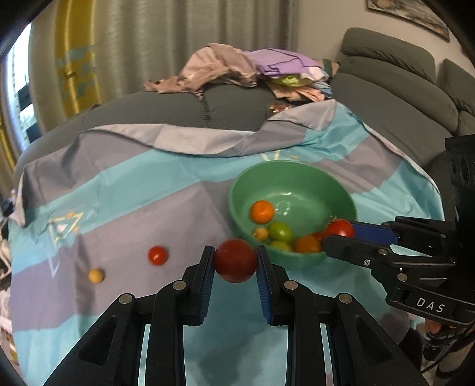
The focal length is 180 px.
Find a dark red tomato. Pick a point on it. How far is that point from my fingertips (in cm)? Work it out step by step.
Where the fingertips would meet: at (236, 251), depth ≈ 13.1 cm
Dark red tomato: at (235, 260), depth ≈ 10.1 cm
Forward = object depth - fingertip depth = 10.1 - 13.1 = -3.0 cm
Right of the fingertips ≈ 0.0 cm
Down from the fingertips ≈ -0.2 cm
Total distance = √(forward² + right² + down²) = √((-3.0)² + 0.0² + (-0.2)²) = 3.0 cm
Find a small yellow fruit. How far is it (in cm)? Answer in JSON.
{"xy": [96, 275], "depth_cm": 21.8}
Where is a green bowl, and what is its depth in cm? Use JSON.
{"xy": [297, 175], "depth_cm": 34.3}
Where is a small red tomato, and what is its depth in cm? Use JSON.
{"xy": [157, 255], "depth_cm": 25.2}
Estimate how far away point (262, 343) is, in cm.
16.0
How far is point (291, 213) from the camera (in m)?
0.339
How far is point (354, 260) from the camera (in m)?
0.104
